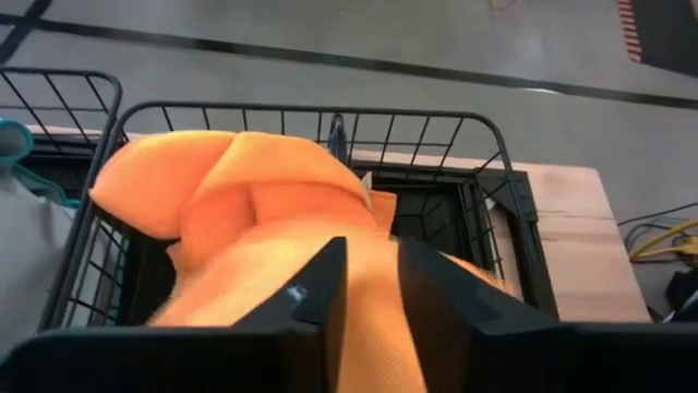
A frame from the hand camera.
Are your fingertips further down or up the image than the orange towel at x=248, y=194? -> down
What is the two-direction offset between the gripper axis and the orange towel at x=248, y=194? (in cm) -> left: 8.1 cm, down: 3.4 cm
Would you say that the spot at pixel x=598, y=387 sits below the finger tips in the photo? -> yes
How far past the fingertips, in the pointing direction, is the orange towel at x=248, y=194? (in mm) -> 141 mm
